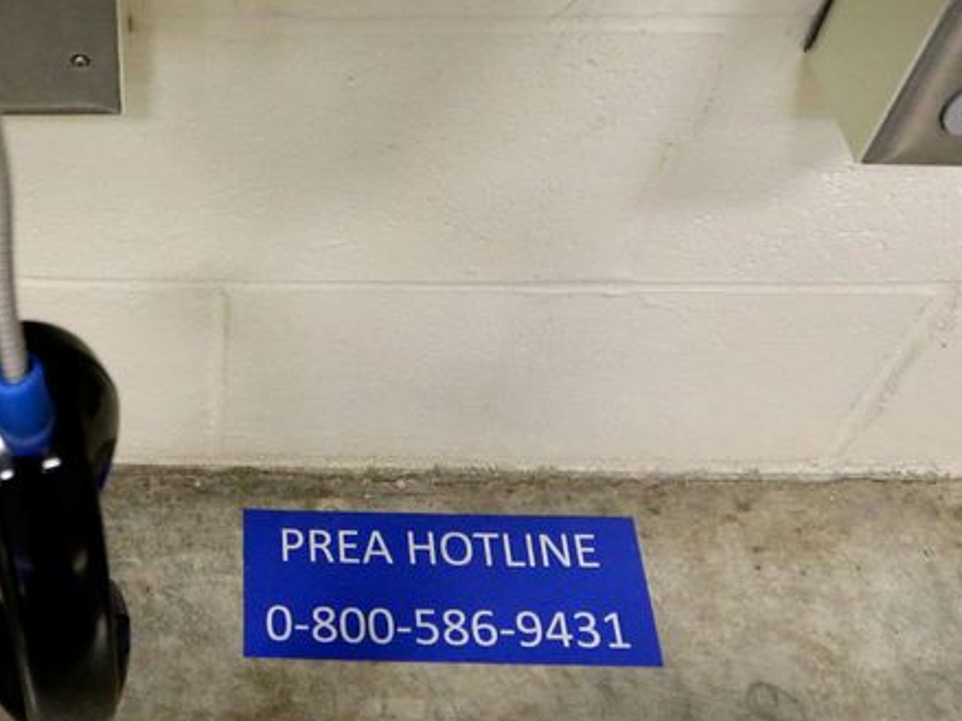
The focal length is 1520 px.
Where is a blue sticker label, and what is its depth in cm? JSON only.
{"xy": [445, 590], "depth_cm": 89.1}
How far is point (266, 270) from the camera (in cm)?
82.3
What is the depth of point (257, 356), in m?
0.876
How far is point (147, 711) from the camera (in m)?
0.826
